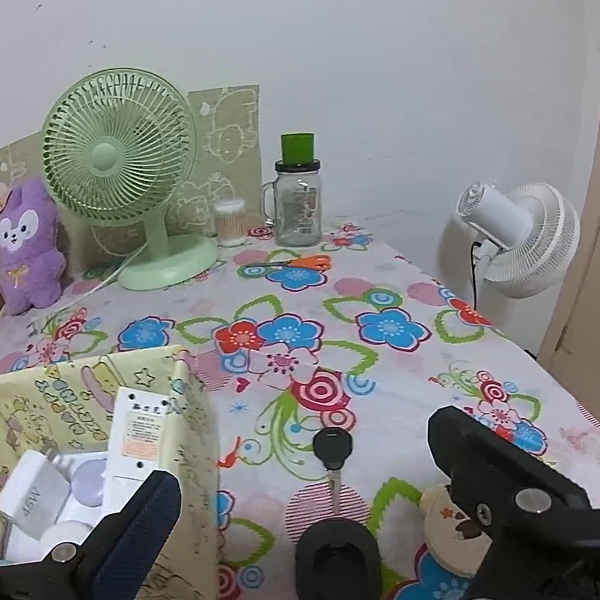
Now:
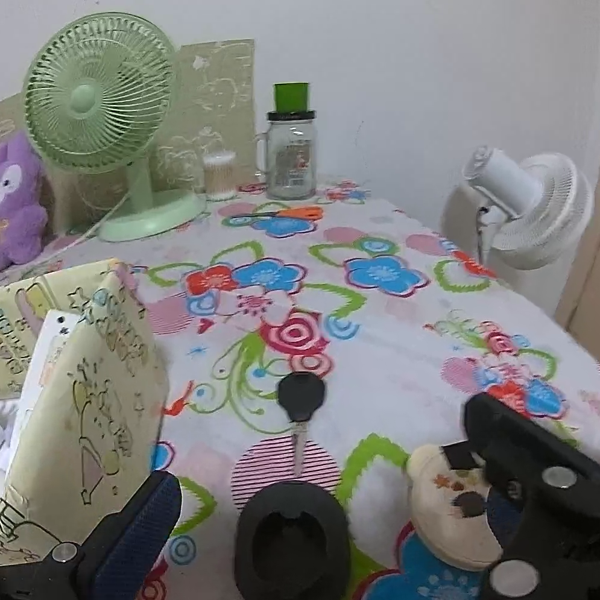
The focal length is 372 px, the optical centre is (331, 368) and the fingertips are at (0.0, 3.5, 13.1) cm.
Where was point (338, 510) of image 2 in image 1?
[370, 538]
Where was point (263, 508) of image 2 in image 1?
[315, 541]
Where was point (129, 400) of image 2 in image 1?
[205, 464]
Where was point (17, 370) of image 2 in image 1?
[80, 432]
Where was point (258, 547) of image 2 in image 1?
[316, 572]
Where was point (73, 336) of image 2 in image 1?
[168, 425]
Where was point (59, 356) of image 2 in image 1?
[147, 434]
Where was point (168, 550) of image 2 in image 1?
[240, 578]
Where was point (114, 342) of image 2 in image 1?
[193, 422]
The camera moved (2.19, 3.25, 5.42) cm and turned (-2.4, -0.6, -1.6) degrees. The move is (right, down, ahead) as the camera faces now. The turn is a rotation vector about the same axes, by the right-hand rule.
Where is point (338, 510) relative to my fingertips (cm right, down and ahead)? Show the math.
Same point in image 1: (370, 538)
Lens distortion: too large to triangulate
Depth by eye ≈ 17.2 cm
Right of the camera ≈ 0.4 cm
Down from the camera ≈ 6.9 cm
Offset = (right, down, depth) − fingertips = (0.4, 6.9, 17.2) − (0.0, 3.5, 13.1) = (0.4, 3.4, 4.1) cm
Is that point where the fingertips would close? no
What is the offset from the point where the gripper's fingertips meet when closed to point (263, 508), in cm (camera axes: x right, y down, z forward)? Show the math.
Same point in image 1: (315, 541)
Lens distortion: significant, but it mostly cancels in the depth
Corrected for the turn = (315, 541) rotated by (2.4, 0.6, 1.6) degrees = (315, 522)
Disparity in x = 315 − 263 = 52 px
Pixels from centre = 315 − 331 = -16 px
Depth = (focal length × move right − pixels from centre × move ahead) / disparity = (372 × 2.19 − (-16) × 5.42) / 52 = (814.68 − (-86.72)) / 52 = 901.4 / 52 = 17.3 cm
Right of the camera ≈ -3.3 cm
Down from the camera ≈ 6.9 cm
Offset = (right, down, depth) − fingertips = (-3.3, 6.9, 17.3) − (0.0, 3.5, 13.1) = (-3.3, 3.4, 4.2) cm
Is that point where the fingertips would close? no
